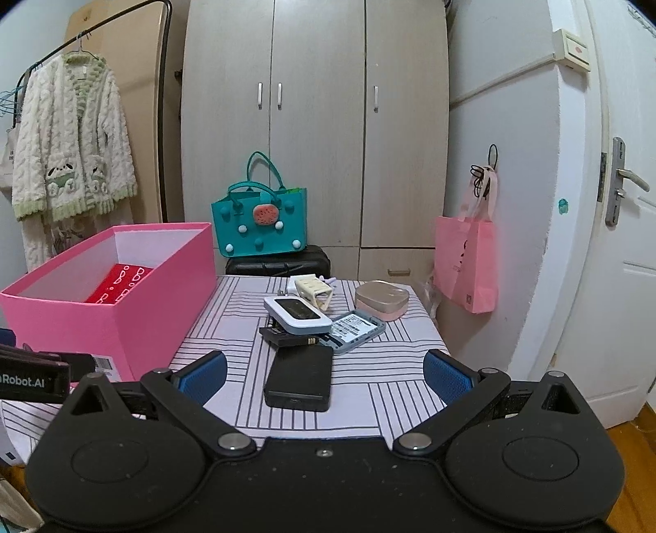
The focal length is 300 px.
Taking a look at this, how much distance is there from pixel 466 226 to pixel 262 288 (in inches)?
27.56

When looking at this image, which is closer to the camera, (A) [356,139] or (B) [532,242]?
(B) [532,242]

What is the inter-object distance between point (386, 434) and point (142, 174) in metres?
1.37

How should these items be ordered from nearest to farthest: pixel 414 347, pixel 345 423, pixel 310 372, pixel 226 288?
pixel 345 423
pixel 310 372
pixel 414 347
pixel 226 288

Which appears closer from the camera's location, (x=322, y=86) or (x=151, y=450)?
(x=151, y=450)

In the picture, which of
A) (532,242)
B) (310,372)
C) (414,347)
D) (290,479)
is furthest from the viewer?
(532,242)

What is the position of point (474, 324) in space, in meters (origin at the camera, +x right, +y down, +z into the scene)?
(0.501, 0.130, 0.923)

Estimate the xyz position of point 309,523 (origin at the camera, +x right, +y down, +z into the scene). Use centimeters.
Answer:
(-0.2, 3.8, 3.8)

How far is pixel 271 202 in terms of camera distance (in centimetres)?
96.5

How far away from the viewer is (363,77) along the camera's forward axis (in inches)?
37.58

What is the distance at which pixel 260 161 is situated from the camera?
3.500ft

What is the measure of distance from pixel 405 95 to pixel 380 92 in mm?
102

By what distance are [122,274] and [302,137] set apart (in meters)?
0.84

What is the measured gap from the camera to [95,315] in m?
0.20

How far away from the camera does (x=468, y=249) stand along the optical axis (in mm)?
844

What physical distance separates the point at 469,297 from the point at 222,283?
671mm

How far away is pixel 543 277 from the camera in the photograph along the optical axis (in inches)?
23.27

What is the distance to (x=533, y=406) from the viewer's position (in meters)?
0.06

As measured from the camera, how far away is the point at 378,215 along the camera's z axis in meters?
1.19

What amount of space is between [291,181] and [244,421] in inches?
39.39

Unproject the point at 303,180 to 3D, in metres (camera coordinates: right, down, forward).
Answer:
(-0.073, -0.392, 1.110)

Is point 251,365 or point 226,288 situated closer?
point 251,365

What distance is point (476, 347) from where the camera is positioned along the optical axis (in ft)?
2.96
